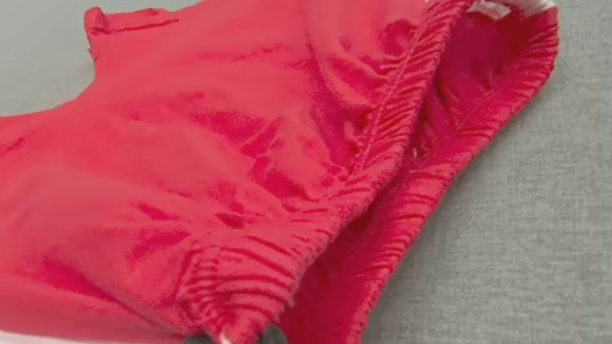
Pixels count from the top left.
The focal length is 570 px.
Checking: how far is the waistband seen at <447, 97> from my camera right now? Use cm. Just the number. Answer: 20.1
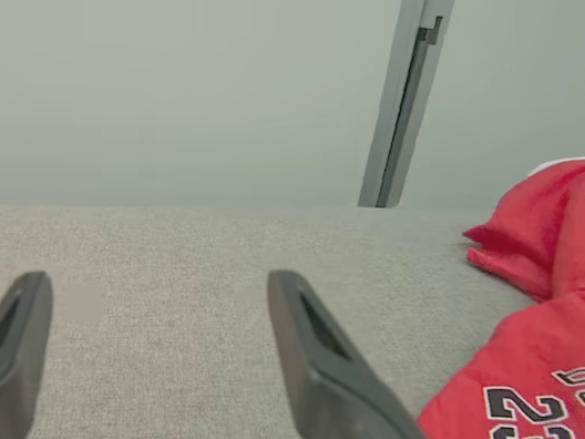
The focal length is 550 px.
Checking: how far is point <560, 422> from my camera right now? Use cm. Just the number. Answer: 25.7
